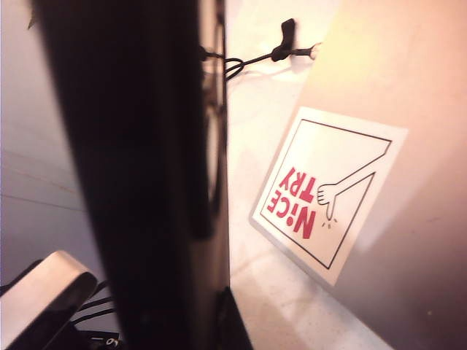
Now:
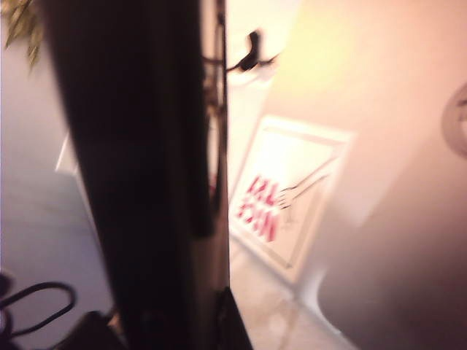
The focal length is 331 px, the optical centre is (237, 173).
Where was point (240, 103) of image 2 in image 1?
[271, 93]
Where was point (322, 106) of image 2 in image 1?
[370, 98]
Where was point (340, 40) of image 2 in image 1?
[393, 28]
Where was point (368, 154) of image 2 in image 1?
[425, 152]
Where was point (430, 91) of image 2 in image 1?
out of view
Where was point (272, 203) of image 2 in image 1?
[309, 198]
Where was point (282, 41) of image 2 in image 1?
[320, 29]
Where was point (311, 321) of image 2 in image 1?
[347, 325]
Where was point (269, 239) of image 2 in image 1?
[304, 237]
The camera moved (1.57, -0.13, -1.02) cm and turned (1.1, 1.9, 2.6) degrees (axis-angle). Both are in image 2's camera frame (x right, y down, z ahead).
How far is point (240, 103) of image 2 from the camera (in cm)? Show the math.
In image 1: (271, 93)
Lens distortion: small
With the camera's turn undone = (271, 93) rotated by (-1.1, -1.9, -2.6) degrees = (256, 99)
Disparity in x = 256 - 240 = 16 px
Pixels from centre = 256 - 237 = 19 px
Depth = (focal length × move right - pixels from centre × move ahead) / disparity = (331 × 1.57 - 19 × (-1.02)) / 16 = (519.67 - (-19.38)) / 16 = 539.05 / 16 = 33.7 cm
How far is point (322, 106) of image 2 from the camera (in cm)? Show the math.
In image 1: (370, 98)
Lens distortion: small
With the camera's turn undone = (370, 98) rotated by (-1.1, -1.9, -2.6) degrees = (354, 100)
Disparity in x = 354 - 322 = 32 px
Pixels from centre = 354 - 237 = 117 px
Depth = (focal length × move right - pixels from centre × move ahead) / disparity = (331 × 1.57 - 117 × (-1.02)) / 32 = (519.67 - (-119.34)) / 32 = 639.01 / 32 = 20.0 cm
